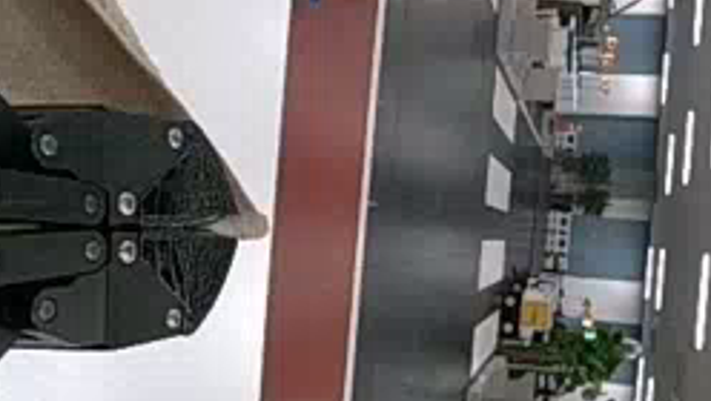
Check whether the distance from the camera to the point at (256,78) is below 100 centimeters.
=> Yep.
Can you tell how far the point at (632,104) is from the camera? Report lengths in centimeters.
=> That's 1241.6 centimeters.
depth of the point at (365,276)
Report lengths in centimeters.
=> About 330.8 centimeters.
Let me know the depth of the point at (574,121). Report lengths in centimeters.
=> Approximately 1295.3 centimeters.
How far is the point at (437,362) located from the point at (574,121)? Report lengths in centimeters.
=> The distance is about 944.5 centimeters.
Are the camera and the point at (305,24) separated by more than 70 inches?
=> Yep.
